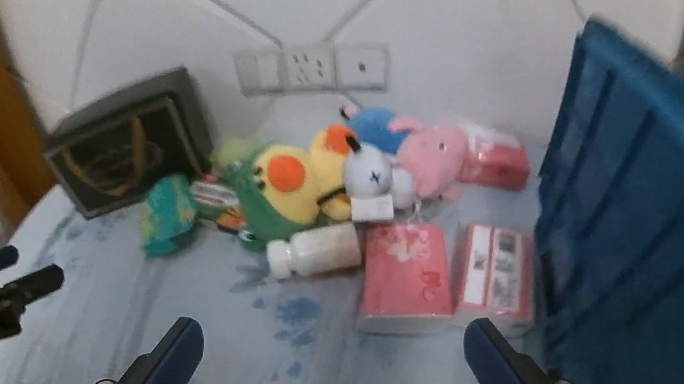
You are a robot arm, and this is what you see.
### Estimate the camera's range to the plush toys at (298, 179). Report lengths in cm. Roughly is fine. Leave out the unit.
36

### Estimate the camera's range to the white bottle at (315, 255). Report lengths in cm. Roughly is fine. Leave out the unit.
35

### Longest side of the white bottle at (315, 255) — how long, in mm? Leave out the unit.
104

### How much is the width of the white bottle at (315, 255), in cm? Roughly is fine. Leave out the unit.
5

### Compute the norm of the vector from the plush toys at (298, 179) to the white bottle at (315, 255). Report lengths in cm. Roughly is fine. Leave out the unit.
9

